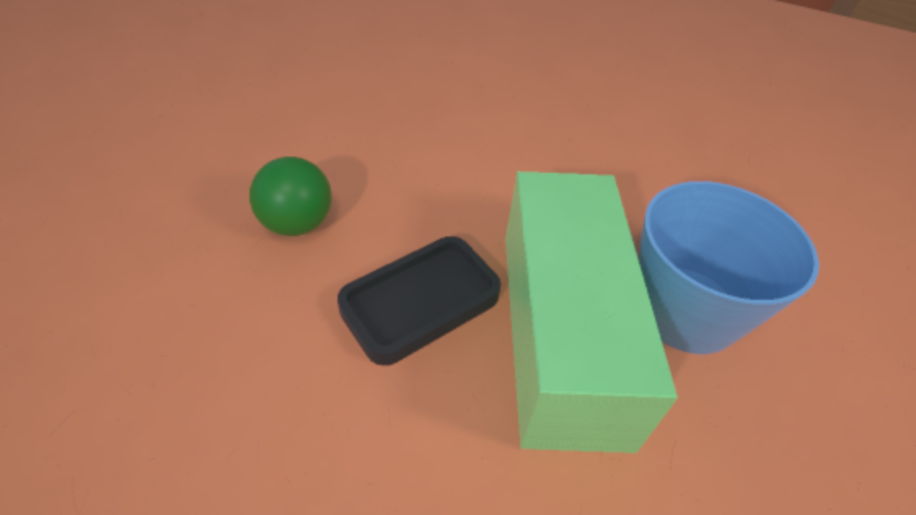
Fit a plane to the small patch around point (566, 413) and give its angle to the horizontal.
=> 90°
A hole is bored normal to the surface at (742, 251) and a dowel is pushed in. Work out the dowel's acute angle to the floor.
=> 11°
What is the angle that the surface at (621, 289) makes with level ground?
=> 0°
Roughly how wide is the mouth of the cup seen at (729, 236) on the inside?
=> 90 mm
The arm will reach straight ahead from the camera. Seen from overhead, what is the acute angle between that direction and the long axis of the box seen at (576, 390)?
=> 3°
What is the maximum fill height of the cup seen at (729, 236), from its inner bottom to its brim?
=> 68 mm
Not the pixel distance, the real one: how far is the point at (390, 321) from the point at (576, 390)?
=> 135 mm
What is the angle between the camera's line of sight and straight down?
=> 41°
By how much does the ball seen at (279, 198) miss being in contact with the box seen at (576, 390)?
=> 127 mm
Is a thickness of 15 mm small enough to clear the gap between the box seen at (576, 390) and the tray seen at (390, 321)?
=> nope
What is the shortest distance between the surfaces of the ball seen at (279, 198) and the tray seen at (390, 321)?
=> 53 mm
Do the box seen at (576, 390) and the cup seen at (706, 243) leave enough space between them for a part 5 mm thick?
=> yep
